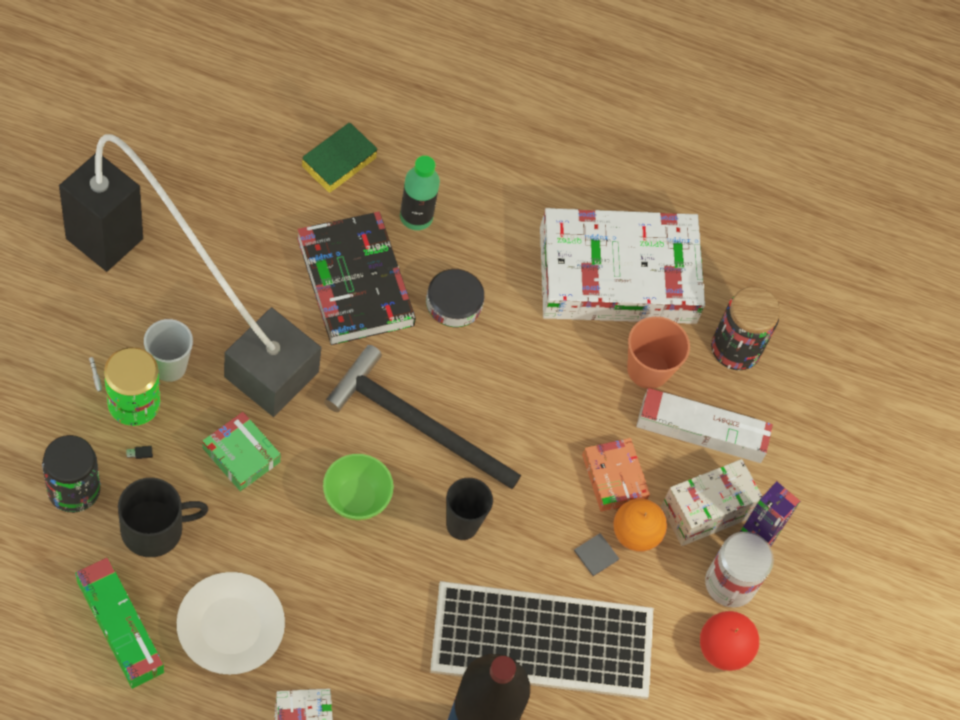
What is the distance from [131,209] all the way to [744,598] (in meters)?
1.031

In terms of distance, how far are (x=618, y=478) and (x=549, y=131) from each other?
1.990 feet

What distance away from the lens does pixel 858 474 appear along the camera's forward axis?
302.3 cm

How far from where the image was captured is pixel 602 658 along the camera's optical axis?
2835mm

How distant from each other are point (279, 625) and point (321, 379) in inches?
15.18

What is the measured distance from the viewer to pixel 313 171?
3126 millimetres

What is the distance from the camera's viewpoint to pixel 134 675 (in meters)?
2.722

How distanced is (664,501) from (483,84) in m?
0.757

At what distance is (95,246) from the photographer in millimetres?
2983

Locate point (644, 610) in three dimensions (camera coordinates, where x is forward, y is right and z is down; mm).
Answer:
(2874, 230, 350)

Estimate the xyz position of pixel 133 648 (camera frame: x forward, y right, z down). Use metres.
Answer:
(2.739, -0.461, 0.384)

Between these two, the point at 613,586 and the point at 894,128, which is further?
the point at 894,128

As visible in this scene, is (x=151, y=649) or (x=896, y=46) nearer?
(x=151, y=649)

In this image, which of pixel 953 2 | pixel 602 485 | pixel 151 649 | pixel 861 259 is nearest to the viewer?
pixel 151 649

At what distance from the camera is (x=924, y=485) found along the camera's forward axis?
3.027 metres

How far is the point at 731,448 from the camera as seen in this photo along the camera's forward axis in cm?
299.5

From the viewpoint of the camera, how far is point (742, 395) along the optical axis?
3.059m

